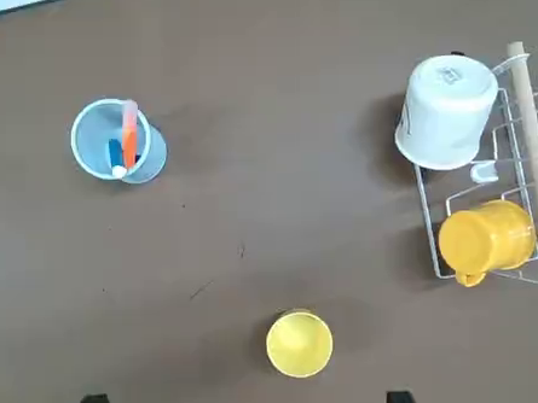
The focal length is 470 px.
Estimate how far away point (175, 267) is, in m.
0.620
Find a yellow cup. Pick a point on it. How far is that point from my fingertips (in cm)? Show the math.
Where the fingertips would meet: pixel (252, 395), depth ≈ 15.6 cm
Yellow cup: pixel (299, 343), depth ≈ 58.0 cm
Ahead = object depth - fingertip depth = 58.0 - 15.6 = 42.4 cm
Right of the fingertips ≈ 3.4 cm
Down from the fingertips ≈ 8.4 cm
Distance = √(ahead² + right² + down²) = √(42.4² + 3.4² + 8.4²) = 43.4 cm
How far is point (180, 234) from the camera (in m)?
0.619
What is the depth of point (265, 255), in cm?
61.9
